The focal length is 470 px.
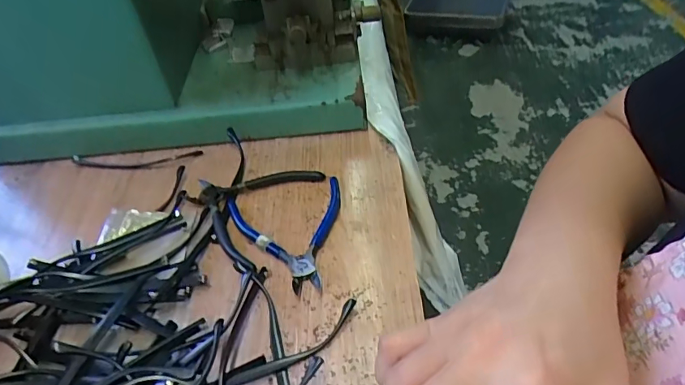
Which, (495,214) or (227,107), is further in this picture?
(495,214)

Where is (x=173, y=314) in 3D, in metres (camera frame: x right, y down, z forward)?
(-0.132, 0.096, 0.368)

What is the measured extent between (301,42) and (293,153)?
0.117 meters

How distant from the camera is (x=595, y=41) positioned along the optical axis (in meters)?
1.989

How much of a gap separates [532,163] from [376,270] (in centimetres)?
127.2

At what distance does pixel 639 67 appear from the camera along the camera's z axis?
1746 millimetres

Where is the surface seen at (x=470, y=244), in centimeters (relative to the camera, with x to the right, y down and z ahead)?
(35.9, 14.5, 132.1)

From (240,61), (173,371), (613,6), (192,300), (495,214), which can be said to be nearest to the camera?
(173,371)

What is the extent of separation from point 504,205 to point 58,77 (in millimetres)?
1226

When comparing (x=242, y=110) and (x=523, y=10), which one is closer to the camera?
(x=242, y=110)

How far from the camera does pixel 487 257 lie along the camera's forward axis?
127.2 cm

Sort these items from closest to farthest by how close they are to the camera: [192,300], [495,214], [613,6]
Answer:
[192,300], [495,214], [613,6]

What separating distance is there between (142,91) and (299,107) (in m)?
0.156

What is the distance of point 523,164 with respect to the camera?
59.50 inches

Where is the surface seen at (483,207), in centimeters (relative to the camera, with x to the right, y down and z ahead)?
(42.1, 4.5, 140.9)

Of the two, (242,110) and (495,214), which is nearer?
(242,110)

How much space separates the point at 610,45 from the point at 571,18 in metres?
0.301

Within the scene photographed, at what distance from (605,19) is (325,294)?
89.92 inches

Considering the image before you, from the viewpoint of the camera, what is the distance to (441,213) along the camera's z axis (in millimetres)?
1415

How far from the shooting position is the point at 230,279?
0.379 m

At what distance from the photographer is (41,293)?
0.351 m

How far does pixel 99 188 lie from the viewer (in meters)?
0.485

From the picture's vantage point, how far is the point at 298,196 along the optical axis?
442mm
